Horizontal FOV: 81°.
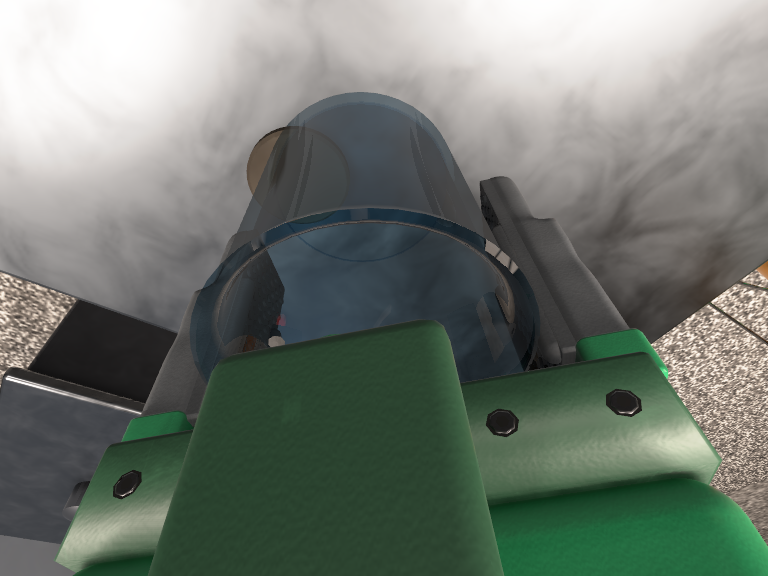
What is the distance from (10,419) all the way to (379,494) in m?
1.090

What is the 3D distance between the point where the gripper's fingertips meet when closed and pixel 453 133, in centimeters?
17.3

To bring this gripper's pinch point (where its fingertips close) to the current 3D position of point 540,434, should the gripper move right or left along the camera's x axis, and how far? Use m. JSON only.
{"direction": "right", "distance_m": 0.026}

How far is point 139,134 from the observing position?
0.288m

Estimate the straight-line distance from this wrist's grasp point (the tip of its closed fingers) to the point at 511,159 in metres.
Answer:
0.196

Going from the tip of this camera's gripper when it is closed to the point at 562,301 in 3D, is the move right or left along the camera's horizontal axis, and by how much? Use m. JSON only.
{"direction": "right", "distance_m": 0.042}

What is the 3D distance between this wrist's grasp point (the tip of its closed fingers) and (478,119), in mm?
178

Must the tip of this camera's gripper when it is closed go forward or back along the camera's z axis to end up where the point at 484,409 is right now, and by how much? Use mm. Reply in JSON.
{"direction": "back", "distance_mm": 88}

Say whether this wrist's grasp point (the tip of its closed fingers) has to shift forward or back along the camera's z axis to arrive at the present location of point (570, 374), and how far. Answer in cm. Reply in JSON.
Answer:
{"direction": "back", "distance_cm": 8.6}

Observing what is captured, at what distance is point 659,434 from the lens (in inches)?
2.40

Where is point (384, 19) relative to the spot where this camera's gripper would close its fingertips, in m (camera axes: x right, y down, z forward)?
(0.004, -0.136, 0.098)

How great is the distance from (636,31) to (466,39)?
0.102 m

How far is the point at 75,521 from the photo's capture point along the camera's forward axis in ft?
0.228

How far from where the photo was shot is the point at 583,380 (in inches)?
2.74

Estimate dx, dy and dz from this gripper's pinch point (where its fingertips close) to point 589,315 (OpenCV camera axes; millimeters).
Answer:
(45, 23, -66)

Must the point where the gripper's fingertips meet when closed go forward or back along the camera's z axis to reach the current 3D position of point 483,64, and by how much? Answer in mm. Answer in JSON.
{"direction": "forward", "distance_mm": 116}

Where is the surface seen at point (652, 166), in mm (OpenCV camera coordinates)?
(194, -88, 323)

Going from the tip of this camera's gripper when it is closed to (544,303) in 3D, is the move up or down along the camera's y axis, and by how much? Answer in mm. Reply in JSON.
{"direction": "down", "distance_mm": 21}

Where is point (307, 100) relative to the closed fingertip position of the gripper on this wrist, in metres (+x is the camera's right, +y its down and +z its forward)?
(-0.045, -0.100, 0.123)
